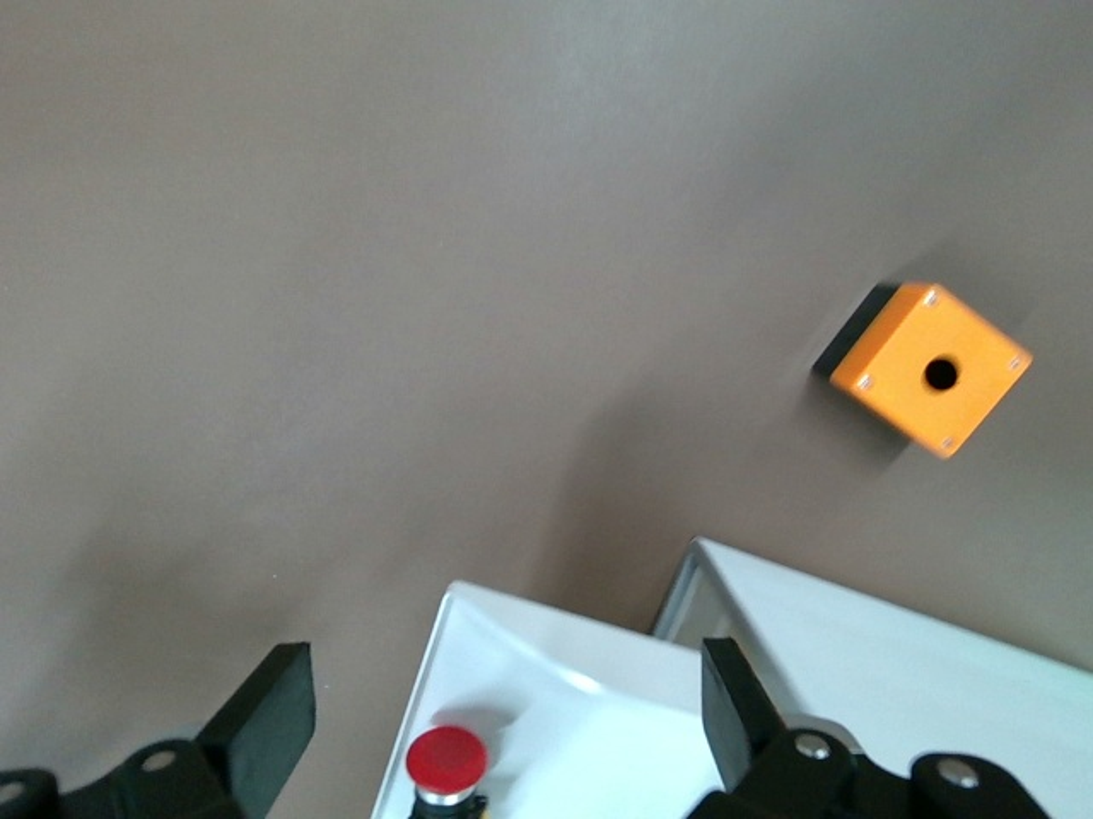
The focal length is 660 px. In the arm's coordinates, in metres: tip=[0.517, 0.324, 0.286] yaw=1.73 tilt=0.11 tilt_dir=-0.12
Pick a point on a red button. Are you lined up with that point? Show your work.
Red button: at (446, 758)
Going straight down, the gripper lands at: (543, 406)
Offset right in the picture ~ -0.042 m
Offset up in the picture ~ -0.133 m
Picture right, in the arm's axes = (cos(yaw), sin(yaw)) = (cos(1.73), sin(1.73)) = (-0.159, 0.987)
Picture up, in the arm's axes = (-sin(yaw), cos(yaw)) = (-0.987, -0.159)
Move = offset right * picture right + offset up * picture up = -0.042 * (-0.159, 0.987) + (-0.133) * (-0.987, -0.159) = (0.138, -0.020) m
New position = tip + move = (0.517, 0.324) + (0.138, -0.020) = (0.655, 0.304) m
Length of the move = sqrt(0.138**2 + (-0.020)**2) = 0.139 m
Lined up (within 0.02 m)? 0.139 >= 0.02, so no
